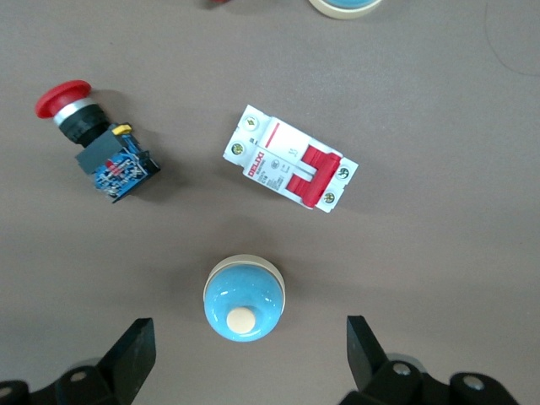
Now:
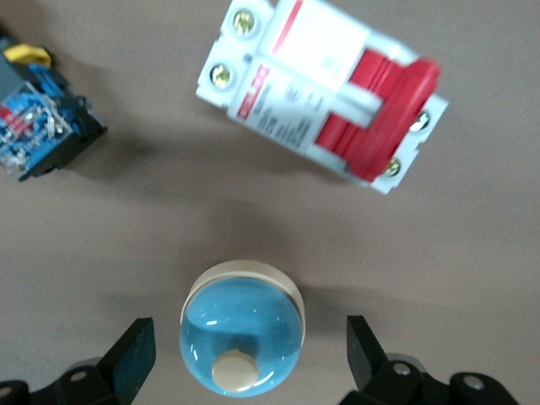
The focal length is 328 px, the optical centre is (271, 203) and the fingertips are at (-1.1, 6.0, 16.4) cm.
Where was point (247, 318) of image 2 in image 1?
[248, 289]
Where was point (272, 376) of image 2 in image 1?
[265, 325]
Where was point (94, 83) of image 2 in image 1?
[154, 141]
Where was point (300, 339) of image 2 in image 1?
[282, 302]
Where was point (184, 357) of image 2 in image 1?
[207, 313]
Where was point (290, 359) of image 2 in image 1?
[276, 313]
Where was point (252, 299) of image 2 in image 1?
[251, 277]
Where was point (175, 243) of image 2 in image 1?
[201, 240]
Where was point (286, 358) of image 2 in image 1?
[274, 313]
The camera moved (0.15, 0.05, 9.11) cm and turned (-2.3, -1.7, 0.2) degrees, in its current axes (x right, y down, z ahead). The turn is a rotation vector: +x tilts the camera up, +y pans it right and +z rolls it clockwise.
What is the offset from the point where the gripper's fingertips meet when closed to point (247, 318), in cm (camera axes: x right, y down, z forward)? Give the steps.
In image 1: (248, 289)
Lens distortion: small
Without the rotation = (248, 289) rotated by (2.3, 1.7, -0.2) degrees = (258, 275)
Disparity in y = 275 - 318 = -43 px
Pixels from centre = 275 - 203 = 72 px
Depth = (focal length × move down - pixels from centre × move ahead) / disparity = (328 × 0.05 - 72 × 9.11) / (-43) = (16.4 - 655.92) / (-43) = -639.52 / (-43) = 14.9 cm
Right of the camera = (x - centre x) × depth / focal length = (247 - 271) × 14.9 / 328 = -1.1 cm
Down from the camera = (y - centre y) × depth / focal length = (318 - 203) × 14.9 / 328 = 5.2 cm
Offset = (right, down, depth) - fingertips = (-1.1, 5.2, 14.9) - (-1.1, 6.0, 16.4) = (0.0, -0.8, -1.5) cm
Is that point where the fingertips would close? yes
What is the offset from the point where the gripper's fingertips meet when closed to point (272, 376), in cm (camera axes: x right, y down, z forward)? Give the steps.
In image 1: (265, 325)
Lens distortion: small
Without the rotation = (265, 325) rotated by (2.3, 1.7, -0.2) degrees = (275, 310)
Disparity in y = 310 - 376 = -66 px
Pixels from centre = 310 - 203 = 107 px
Depth = (focal length × move down - pixels from centre × move ahead) / disparity = (328 × 0.05 - 107 × 9.11) / (-66) = (16.4 - 974.77) / (-66) = -958.37 / (-66) = 14.5 cm
Right of the camera = (x - centre x) × depth / focal length = (272 - 271) × 14.5 / 328 = 0.0 cm
Down from the camera = (y - centre y) × depth / focal length = (376 - 203) × 14.5 / 328 = 7.6 cm
Offset = (right, down, depth) - fingertips = (0.0, 7.6, 14.5) - (-1.1, 6.0, 16.4) = (1.1, 1.6, -1.9) cm
Is that point where the fingertips would close? maybe
